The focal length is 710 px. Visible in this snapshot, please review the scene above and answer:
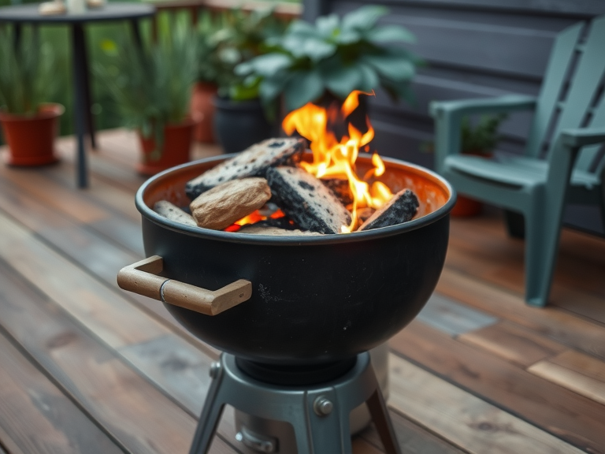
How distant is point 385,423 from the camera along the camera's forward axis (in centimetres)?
142

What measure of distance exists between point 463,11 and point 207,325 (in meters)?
2.36

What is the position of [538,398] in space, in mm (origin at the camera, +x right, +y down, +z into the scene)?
(572, 416, 1712)

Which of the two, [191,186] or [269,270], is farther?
[191,186]

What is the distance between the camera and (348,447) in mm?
1228

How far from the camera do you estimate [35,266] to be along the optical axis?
8.20ft

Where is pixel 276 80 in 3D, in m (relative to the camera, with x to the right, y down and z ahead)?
(-0.11, -0.65, 3.14)

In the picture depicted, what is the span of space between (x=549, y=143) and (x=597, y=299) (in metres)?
0.78

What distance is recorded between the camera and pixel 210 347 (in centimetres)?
195

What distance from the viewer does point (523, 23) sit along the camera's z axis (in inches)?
112

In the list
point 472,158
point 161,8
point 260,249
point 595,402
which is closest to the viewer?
point 260,249

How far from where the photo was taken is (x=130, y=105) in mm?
3445

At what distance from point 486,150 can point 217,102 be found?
1.58 meters

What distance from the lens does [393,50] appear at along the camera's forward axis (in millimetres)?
3162

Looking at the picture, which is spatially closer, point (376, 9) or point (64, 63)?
point (376, 9)

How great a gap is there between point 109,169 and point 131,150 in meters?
0.40

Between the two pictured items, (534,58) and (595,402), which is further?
(534,58)

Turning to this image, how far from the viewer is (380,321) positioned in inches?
44.6

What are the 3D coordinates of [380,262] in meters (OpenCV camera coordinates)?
(0.12, 0.05, 1.08)

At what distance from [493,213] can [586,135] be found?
3.38 feet

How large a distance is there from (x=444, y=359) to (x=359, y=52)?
1.74 m

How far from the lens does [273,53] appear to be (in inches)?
137

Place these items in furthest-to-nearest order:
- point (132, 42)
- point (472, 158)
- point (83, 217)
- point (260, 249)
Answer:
1. point (132, 42)
2. point (83, 217)
3. point (472, 158)
4. point (260, 249)
